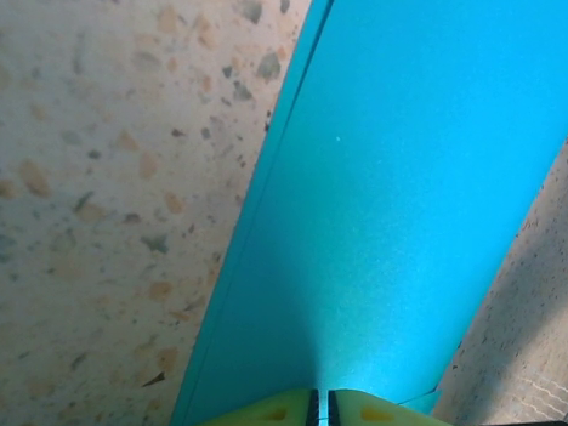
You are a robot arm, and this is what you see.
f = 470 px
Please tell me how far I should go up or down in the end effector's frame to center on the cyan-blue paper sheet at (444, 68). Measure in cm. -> up 6
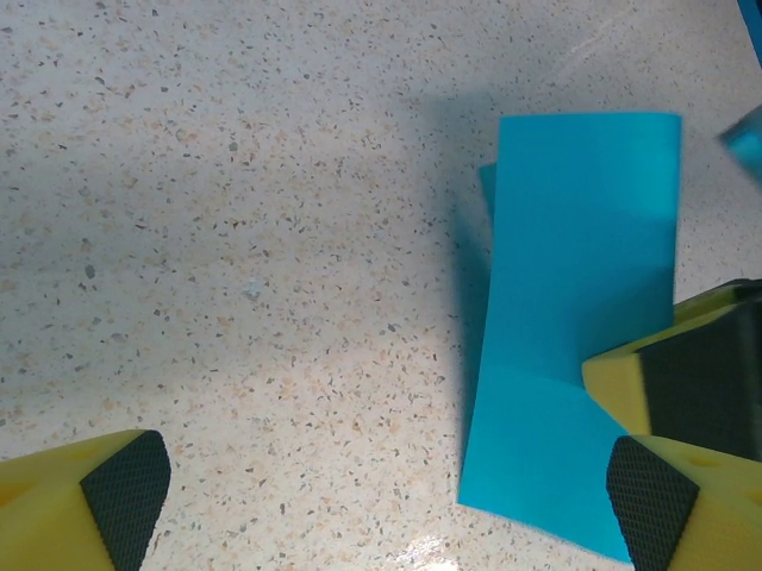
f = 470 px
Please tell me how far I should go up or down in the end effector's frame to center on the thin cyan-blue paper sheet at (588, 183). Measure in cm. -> up 2
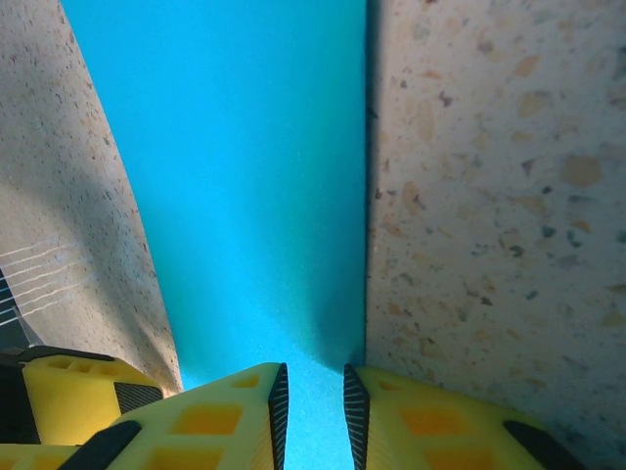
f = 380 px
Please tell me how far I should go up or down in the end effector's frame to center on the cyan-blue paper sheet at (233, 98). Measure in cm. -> up 6
